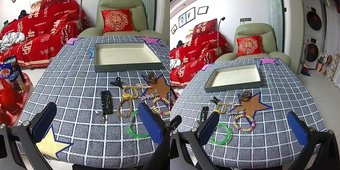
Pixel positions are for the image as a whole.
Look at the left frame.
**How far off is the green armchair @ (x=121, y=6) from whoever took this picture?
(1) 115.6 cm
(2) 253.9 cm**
1

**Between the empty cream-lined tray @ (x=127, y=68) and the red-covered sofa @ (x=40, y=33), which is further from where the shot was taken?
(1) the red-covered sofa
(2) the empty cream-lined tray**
1

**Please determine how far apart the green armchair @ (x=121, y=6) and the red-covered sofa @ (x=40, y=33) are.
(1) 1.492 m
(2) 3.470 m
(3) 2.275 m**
1

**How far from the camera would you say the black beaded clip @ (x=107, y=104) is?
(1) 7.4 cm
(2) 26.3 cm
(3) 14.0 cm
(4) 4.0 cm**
2

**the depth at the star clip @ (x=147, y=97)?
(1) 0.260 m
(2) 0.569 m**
1

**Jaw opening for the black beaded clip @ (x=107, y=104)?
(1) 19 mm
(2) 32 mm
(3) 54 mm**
2

